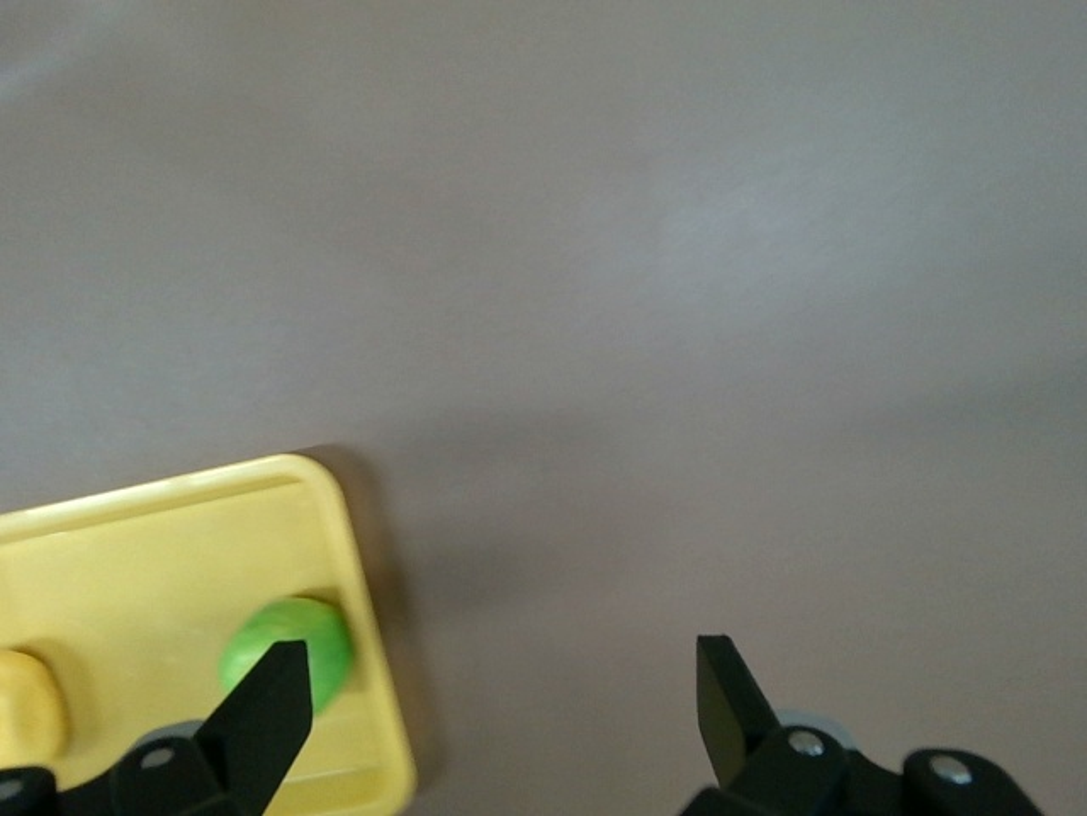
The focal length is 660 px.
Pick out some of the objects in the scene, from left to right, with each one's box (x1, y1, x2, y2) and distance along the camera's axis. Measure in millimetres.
yellow tray: [0, 454, 414, 816], 462 mm
green fruit: [219, 598, 353, 714], 413 mm

